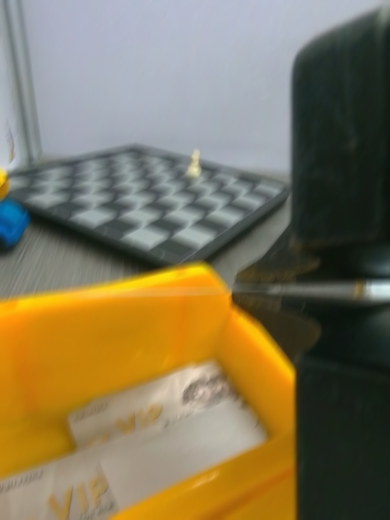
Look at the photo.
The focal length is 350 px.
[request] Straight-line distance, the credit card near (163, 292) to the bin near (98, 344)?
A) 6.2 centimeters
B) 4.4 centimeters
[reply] B
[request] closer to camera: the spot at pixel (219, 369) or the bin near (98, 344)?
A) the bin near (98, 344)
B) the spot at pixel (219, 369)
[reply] A
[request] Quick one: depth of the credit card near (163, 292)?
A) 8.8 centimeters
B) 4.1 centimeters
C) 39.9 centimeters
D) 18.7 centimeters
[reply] D
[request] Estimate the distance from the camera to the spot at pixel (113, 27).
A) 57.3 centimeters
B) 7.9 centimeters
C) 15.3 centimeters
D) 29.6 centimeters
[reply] A
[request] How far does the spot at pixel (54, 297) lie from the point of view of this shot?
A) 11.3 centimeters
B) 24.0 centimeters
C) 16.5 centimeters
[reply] C
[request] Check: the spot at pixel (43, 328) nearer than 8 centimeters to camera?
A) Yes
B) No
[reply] B
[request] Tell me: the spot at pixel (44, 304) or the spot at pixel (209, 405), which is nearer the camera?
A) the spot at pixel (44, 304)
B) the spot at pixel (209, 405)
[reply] A
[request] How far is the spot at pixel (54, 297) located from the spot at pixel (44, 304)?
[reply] 0.6 centimeters.
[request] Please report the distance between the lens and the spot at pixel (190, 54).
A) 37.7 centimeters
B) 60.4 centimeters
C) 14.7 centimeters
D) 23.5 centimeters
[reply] B
